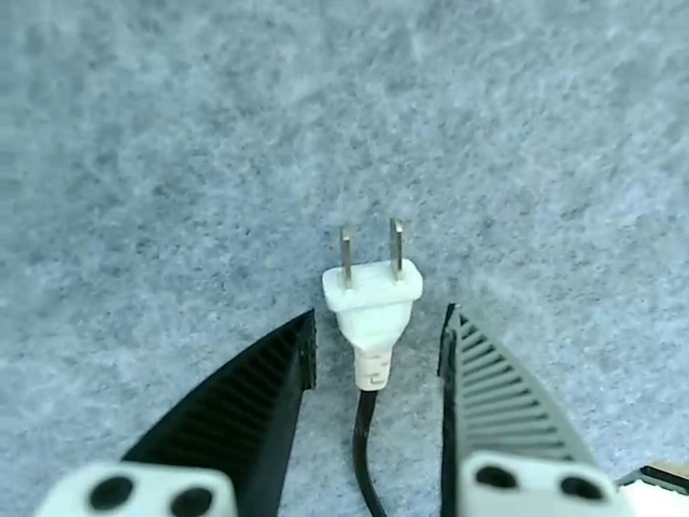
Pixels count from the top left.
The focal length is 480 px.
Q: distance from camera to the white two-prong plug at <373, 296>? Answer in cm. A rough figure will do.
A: Somewhere near 12 cm.
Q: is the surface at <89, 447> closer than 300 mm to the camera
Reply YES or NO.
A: YES
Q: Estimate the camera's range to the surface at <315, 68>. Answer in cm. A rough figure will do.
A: The surface at <315, 68> sits about 9 cm away.
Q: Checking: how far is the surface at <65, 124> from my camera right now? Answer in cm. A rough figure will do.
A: That's 9 cm.
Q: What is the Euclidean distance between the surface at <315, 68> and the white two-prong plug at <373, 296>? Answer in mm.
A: Just about 52 mm.
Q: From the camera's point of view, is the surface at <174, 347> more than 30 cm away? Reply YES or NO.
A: NO
